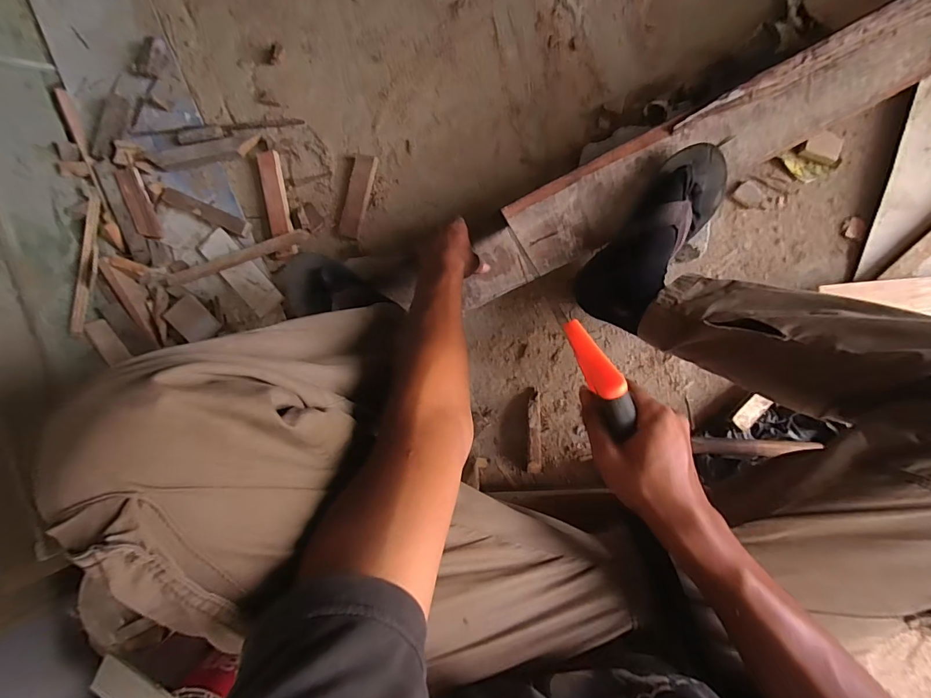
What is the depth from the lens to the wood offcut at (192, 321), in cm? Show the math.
Edges: (177, 300), (213, 336)
Real span across the line of sight ~ 9.1 cm
Span in the image = sqrt((213 - 177)**2 + (336 - 300)**2) = 51 px
Focal length ~ 430 px
Distance = focal length * real span / span in the image = 430 * 9.1 / 51 = 76.7 cm
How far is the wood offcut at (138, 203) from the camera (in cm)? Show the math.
Edges: (123, 168), (154, 239)
Real span across the line of sight ~ 14.2 cm
Span in the image = sqrt((154 - 123)**2 + (239 - 168)**2) = 77 px
Distance = focal length * real span / span in the image = 430 * 14.2 / 77 = 79.3 cm
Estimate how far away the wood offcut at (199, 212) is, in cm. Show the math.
Edges: (161, 192), (247, 230)
Real span across the line of sight ~ 17.1 cm
Span in the image = sqrt((247 - 161)**2 + (230 - 192)**2) = 94 px
Distance = focal length * real span / span in the image = 430 * 17.1 / 94 = 78.2 cm
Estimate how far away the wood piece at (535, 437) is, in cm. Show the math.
Edges: (535, 390), (534, 474)
Real span across the line of sight ~ 14.0 cm
Span in the image = sqrt((535 - 534)**2 + (474 - 390)**2) = 84 px
Distance = focal length * real span / span in the image = 430 * 14.0 / 84 = 71.7 cm
